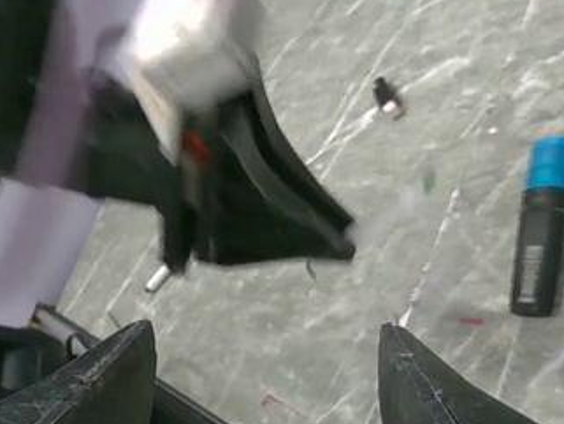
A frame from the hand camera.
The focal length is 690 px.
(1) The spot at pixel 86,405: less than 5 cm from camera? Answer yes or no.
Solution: No
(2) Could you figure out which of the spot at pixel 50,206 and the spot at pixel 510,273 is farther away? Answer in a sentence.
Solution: The spot at pixel 50,206 is further.
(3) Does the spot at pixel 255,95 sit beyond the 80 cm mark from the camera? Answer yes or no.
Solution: No
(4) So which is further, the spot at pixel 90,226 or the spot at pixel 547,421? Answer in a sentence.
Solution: The spot at pixel 90,226 is further.
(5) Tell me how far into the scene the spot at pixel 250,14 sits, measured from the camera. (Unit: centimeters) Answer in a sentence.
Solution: It's about 27.2 cm away.
